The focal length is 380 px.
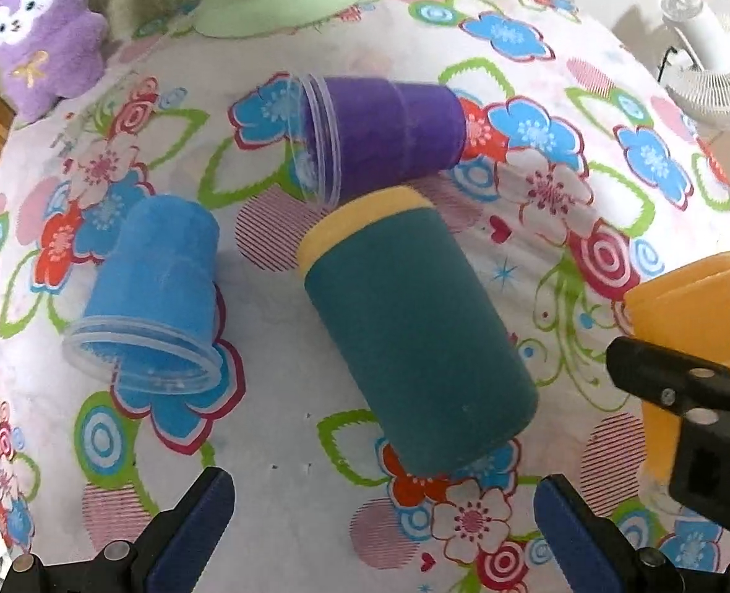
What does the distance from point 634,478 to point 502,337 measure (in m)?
0.131

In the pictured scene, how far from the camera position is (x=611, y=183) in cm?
22.2

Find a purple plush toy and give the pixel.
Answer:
(44,20)

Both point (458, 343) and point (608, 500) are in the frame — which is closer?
point (458, 343)

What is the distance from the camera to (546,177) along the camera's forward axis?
0.221 meters

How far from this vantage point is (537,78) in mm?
257

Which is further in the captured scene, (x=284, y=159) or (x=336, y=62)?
(x=336, y=62)

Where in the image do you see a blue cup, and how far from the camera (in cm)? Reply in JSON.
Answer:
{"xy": [154, 291], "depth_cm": 13.7}

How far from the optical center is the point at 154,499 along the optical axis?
0.531 ft

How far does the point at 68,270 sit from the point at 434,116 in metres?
0.252

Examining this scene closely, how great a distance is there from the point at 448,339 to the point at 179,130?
9.67 inches

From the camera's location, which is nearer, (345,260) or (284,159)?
(345,260)

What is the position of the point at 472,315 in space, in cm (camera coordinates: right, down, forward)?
(4.1, 0.6, 14.2)

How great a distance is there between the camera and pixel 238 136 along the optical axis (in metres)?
0.235

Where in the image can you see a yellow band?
(364, 224)

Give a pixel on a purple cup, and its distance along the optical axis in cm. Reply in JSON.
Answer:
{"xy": [385, 131], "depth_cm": 16.4}

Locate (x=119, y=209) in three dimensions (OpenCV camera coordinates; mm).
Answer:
(-171, -68, 222)

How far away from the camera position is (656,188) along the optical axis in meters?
0.224

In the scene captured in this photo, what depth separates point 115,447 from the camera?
0.171 metres

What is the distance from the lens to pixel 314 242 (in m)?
0.152

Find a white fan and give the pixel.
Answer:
[724,68]
